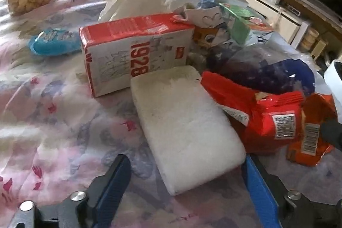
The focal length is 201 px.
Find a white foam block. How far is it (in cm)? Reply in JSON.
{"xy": [187, 127], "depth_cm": 13.5}
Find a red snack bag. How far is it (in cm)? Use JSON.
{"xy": [259, 117], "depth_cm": 13.2}
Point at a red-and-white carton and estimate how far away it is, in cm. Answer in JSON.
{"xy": [133, 54], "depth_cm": 15.6}
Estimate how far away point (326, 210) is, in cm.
6.4
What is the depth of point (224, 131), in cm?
13.4
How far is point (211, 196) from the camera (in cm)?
14.1
